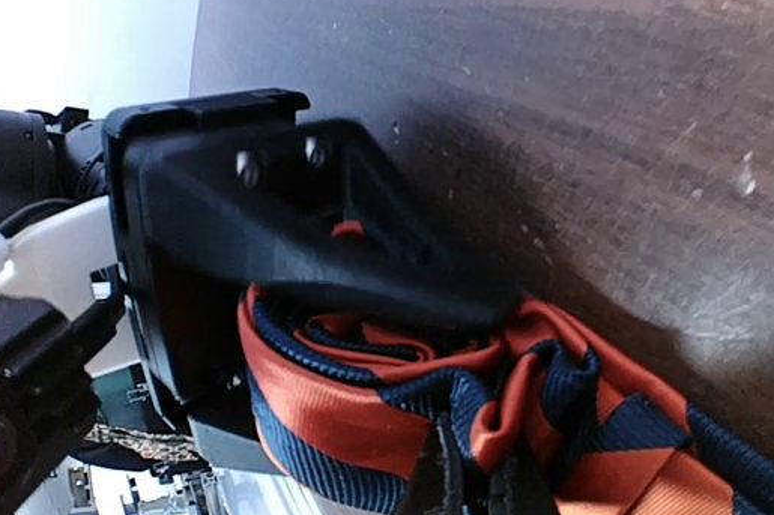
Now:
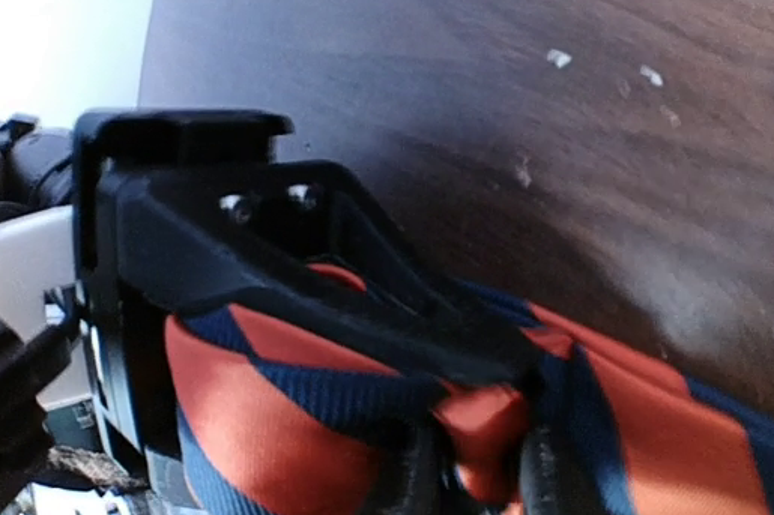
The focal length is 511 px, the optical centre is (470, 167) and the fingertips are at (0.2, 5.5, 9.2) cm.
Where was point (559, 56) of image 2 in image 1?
out of view
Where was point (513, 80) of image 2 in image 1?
[724, 41]
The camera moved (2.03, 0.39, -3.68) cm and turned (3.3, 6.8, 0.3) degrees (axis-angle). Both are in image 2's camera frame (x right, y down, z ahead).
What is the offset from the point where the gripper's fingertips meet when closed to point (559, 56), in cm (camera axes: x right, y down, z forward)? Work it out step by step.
Match in image 1: out of view, so can't triangulate
Depth ≈ 10.1 cm
Right of the camera = (x - centre x) · depth / focal length = (559 - 470) · 10.1 / 511 = 1.8 cm
Down from the camera = (y - centre y) · depth / focal length = (56 - 167) · 10.1 / 511 = -2.2 cm
From the fingertips = (right, down, depth) - fingertips = (1.8, -2.2, 10.1) - (0.2, 5.5, 9.2) = (1.6, -7.7, 0.9) cm
Would closing now pinch that exact spot? no
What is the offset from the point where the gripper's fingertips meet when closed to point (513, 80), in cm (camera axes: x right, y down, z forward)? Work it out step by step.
Match in image 1: (724, 41)
Lens distortion: too large to triangulate
Depth ≈ 11.1 cm
Right of the camera = (x - centre x) · depth / focal length = (513 - 470) · 11.1 / 511 = 0.9 cm
Down from the camera = (y - centre y) · depth / focal length = (80 - 167) · 11.1 / 511 = -1.9 cm
From the fingertips = (right, down, depth) - fingertips = (0.9, -1.9, 11.1) - (0.2, 5.5, 9.2) = (0.7, -7.4, 1.9) cm
Would closing now pinch that exact spot? no
